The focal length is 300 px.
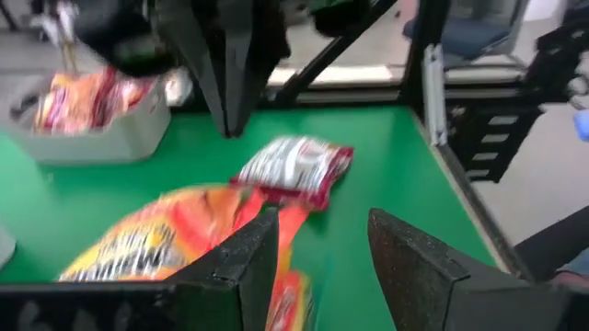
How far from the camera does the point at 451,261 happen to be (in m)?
0.066

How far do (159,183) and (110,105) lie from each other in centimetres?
14.3

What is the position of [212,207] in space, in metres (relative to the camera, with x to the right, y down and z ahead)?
(-0.064, 0.030, 0.226)

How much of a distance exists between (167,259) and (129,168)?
30.1 cm

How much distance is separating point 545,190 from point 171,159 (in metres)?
1.778

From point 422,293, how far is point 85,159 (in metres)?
0.483

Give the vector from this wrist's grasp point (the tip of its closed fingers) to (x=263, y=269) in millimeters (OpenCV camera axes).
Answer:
(-19, 8, -31)

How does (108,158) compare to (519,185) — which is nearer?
(108,158)

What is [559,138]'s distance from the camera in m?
1.786

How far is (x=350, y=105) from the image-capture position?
0.524 m

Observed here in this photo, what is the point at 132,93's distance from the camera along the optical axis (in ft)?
1.341

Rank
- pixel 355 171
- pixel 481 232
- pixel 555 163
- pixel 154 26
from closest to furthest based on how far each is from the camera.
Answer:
pixel 154 26
pixel 481 232
pixel 355 171
pixel 555 163

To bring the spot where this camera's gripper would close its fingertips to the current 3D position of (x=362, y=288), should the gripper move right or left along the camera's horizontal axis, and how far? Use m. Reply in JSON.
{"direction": "right", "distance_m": 0.051}

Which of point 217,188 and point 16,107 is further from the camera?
point 16,107

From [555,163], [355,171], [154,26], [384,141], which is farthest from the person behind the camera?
[555,163]

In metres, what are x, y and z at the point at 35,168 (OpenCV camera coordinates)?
(-0.373, 0.001, 0.420)

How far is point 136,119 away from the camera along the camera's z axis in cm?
39.2

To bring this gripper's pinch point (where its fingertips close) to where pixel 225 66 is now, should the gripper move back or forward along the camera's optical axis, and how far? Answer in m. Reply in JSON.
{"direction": "forward", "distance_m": 0.058}

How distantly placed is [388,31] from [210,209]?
351.0 cm

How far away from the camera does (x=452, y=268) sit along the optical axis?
0.063m

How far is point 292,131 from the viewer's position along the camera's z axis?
1.561 feet

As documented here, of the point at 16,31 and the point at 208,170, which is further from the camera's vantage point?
the point at 16,31

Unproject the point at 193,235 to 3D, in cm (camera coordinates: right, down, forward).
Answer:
(-6.9, 4.5, 19.9)

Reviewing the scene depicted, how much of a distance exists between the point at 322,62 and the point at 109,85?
0.321m

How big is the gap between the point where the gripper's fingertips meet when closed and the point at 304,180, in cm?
23.0

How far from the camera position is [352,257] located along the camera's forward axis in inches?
11.95

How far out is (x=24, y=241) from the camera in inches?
12.92
